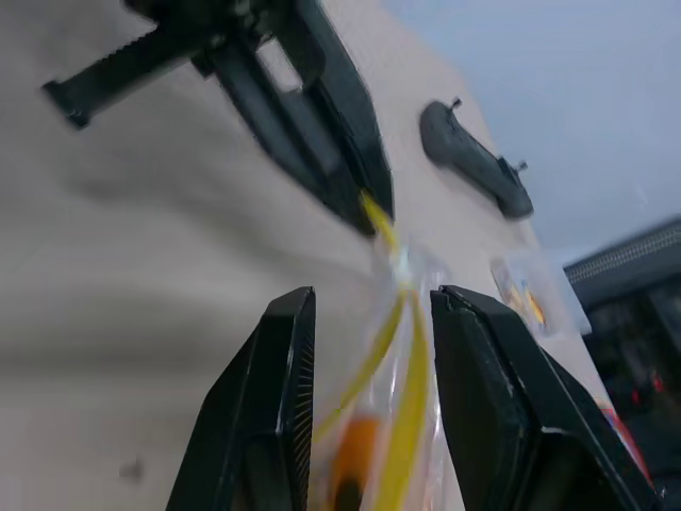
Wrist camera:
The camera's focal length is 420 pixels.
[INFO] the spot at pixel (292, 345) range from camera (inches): 2.8
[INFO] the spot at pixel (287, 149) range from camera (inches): 5.0
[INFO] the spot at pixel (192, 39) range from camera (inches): 5.1
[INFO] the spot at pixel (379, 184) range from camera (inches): 4.9
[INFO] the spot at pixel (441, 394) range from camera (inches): 3.5
